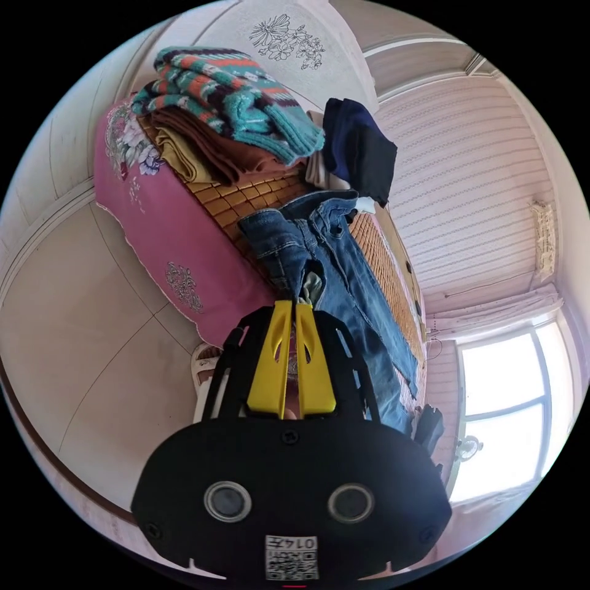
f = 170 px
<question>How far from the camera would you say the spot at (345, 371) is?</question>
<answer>0.073 meters from the camera.</answer>
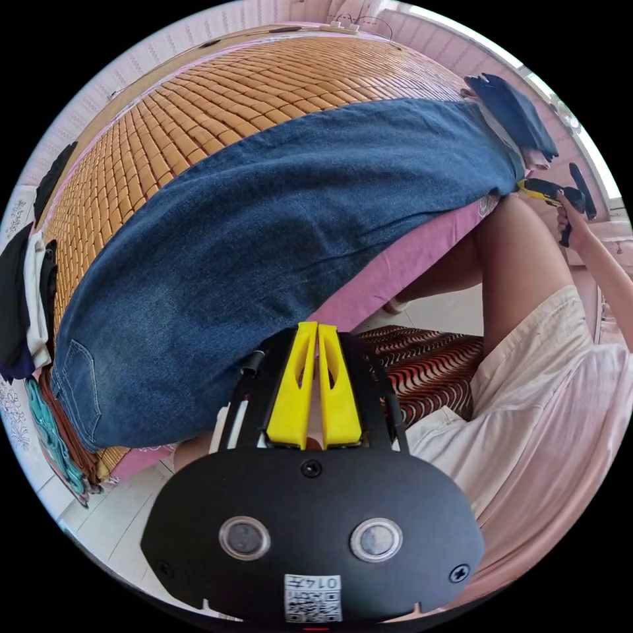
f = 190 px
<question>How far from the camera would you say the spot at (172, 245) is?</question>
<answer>0.135 meters from the camera.</answer>
